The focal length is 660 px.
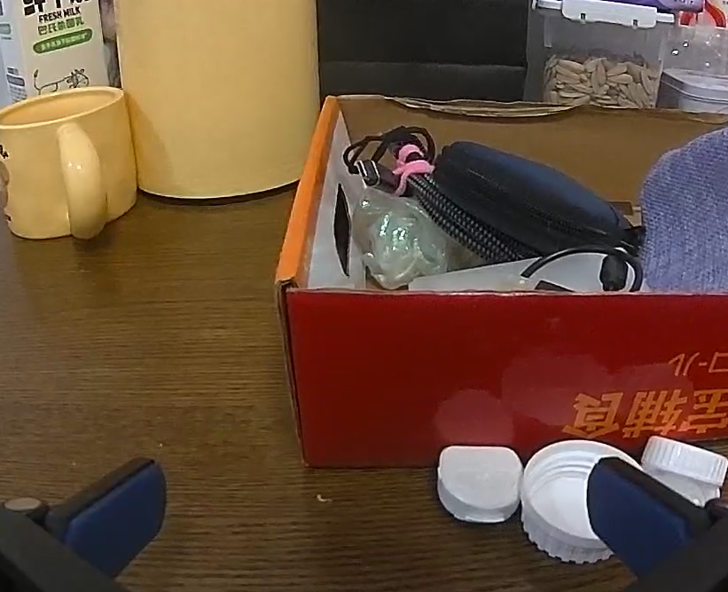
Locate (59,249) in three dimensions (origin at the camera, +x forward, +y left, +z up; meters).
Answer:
(0.373, 0.185, 0.028)

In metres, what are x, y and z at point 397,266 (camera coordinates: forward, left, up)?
(0.304, -0.015, 0.013)

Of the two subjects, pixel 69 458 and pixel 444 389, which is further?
pixel 69 458

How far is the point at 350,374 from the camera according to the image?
0.638 feet

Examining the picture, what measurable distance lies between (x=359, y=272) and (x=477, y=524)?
0.459 feet

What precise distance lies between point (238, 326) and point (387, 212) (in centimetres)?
8.5

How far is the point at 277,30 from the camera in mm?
394

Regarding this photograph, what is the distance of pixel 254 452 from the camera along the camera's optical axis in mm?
227

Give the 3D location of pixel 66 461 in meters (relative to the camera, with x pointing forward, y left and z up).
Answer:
(0.221, 0.109, -0.061)

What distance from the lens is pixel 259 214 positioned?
0.41 meters

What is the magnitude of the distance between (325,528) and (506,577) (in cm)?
5.7

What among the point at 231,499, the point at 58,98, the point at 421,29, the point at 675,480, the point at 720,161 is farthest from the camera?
the point at 421,29

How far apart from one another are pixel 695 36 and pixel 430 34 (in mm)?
276

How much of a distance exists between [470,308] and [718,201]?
137mm

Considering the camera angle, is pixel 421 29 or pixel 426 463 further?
pixel 421 29

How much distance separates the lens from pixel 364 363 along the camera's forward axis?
0.630ft

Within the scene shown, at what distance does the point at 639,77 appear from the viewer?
0.49 metres

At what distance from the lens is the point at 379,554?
0.19 m

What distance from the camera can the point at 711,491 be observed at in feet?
0.61

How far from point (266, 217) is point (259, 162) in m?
0.04

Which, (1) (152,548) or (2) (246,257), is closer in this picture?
(1) (152,548)

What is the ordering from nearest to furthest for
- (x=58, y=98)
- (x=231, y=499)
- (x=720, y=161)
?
(x=231, y=499)
(x=720, y=161)
(x=58, y=98)

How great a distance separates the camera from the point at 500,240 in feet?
0.83
